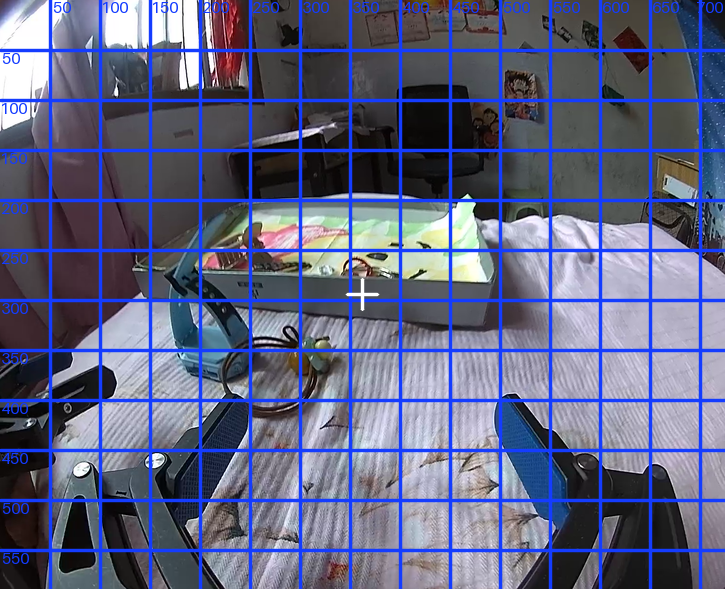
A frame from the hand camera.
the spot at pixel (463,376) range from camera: 17 cm
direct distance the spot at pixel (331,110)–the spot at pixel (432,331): 209 cm
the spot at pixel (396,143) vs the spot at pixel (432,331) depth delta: 158 cm
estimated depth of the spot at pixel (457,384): 16 cm
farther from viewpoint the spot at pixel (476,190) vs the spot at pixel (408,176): The spot at pixel (476,190)
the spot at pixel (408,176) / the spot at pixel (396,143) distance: 47 cm
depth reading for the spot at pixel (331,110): 181 cm
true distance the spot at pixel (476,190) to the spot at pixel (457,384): 210 cm
